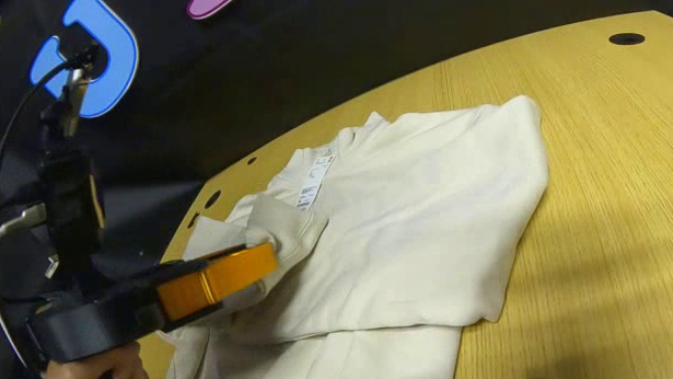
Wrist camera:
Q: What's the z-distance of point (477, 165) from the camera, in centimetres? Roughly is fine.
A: Approximately 27 cm.
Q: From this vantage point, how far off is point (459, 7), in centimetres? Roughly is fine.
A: Estimated at 50 cm.
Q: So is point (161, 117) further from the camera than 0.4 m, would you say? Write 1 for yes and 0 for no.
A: 1
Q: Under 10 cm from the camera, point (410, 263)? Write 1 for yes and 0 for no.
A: 0
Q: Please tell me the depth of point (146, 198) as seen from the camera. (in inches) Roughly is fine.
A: I'd say 36 in.
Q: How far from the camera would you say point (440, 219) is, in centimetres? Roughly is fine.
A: Approximately 24 cm.
